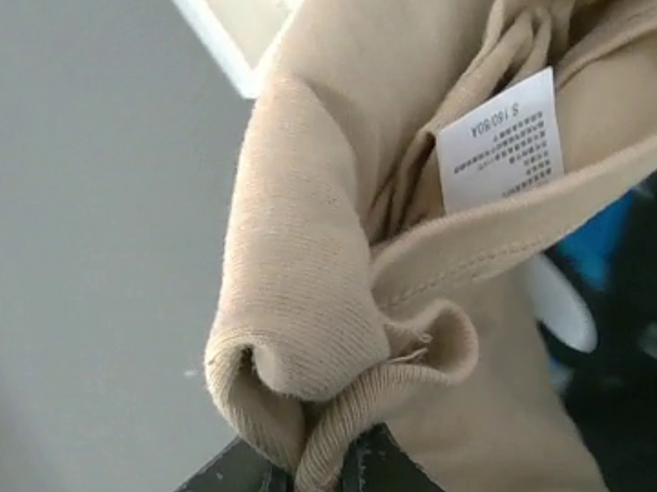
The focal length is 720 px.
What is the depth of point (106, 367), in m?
0.589
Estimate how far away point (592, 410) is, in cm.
29.5
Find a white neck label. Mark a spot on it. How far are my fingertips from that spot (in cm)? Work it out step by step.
Where the fingertips would meet: pixel (321, 394), depth ≈ 14.9 cm
White neck label: pixel (500, 137), depth ≈ 17.3 cm
Forward = object depth - fingertip depth = 17.3 - 14.9 = 2.4 cm
Right of the fingertips ≈ 4.3 cm
Down from the fingertips ≈ -5.9 cm
Distance = √(forward² + right² + down²) = √(2.4² + 4.3² + (-5.9)²) = 7.7 cm
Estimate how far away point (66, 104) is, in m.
0.523
